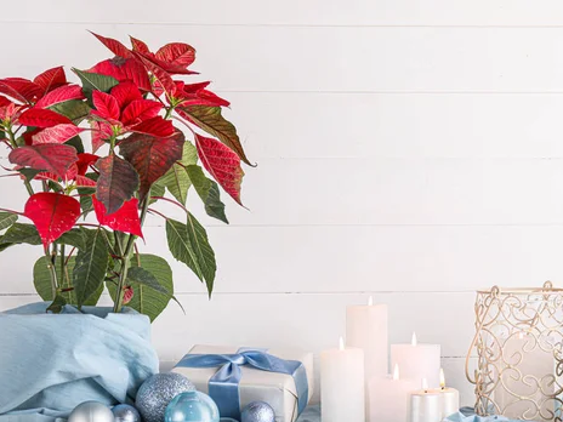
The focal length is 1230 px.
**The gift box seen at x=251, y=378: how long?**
0.5 feet

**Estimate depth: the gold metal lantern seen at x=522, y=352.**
4.3 feet

